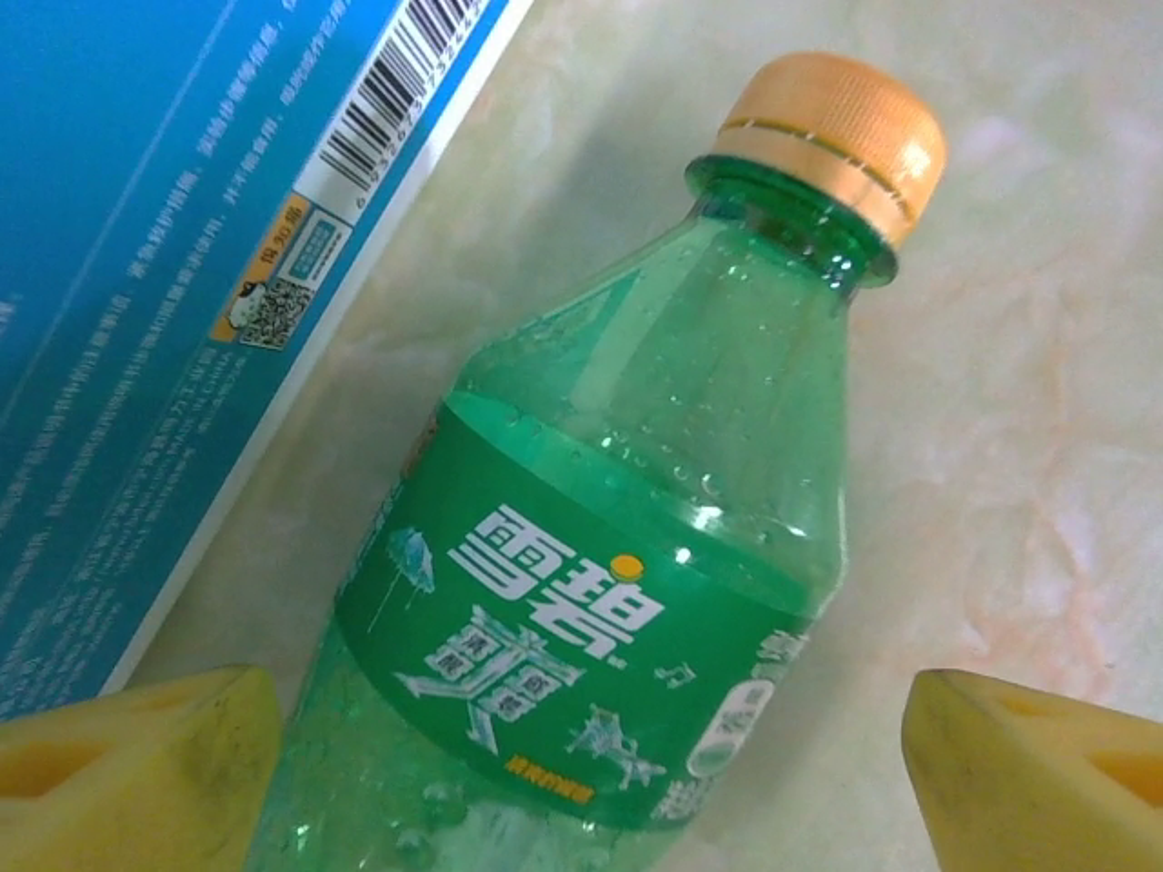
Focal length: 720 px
If something were placed exactly halfway between the yellow cap at [818, 117] and the barcode at [429, 28], would it appear to the left of the yellow cap at [818, 117]? -> Yes.
A vertical line sweeps across the photo from right to left. Which does it reach last, the yellow cap at [818, 117] or the barcode at [429, 28]? -> The barcode.
